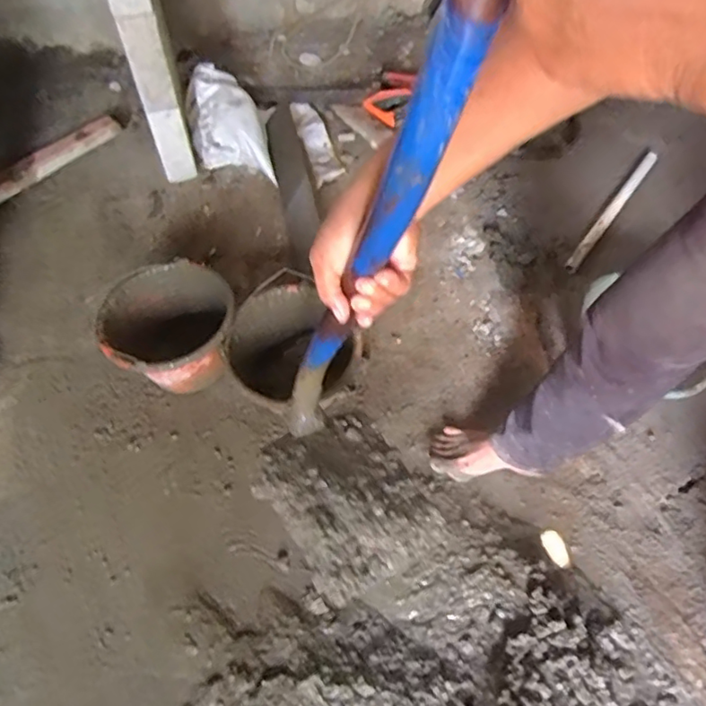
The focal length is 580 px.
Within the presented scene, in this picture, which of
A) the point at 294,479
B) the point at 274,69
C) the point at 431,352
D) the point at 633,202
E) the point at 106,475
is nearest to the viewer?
the point at 294,479

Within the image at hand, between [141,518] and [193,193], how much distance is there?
779 mm

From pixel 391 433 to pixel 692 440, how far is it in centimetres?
56.3

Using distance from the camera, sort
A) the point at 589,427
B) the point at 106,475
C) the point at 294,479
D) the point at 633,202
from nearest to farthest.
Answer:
the point at 294,479 < the point at 589,427 < the point at 106,475 < the point at 633,202

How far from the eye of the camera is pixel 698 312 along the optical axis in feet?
1.922

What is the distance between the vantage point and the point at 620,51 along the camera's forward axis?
8.27 inches

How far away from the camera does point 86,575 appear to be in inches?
35.54

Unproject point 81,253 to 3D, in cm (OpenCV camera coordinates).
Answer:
(-59.3, -21.7, 125.5)

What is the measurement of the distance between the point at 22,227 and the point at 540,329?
114.6 cm

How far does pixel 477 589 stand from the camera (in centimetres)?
88.3

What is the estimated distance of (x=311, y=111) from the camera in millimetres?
1490

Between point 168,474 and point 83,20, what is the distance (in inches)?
51.64

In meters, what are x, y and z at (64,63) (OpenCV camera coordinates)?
(-0.797, -0.800, 1.587)

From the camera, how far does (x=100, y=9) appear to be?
1557 mm

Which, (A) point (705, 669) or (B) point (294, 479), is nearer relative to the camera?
(B) point (294, 479)

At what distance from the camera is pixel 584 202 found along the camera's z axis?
1341mm

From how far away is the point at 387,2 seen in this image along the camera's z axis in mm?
1692

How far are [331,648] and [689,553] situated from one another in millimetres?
609

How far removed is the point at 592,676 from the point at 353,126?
4.037 feet

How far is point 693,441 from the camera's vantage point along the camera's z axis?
1.071m

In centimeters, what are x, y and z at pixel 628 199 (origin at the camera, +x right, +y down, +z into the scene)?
(63.6, -35.4, 132.6)

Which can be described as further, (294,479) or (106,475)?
(106,475)

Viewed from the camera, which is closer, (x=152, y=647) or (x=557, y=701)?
(x=557, y=701)
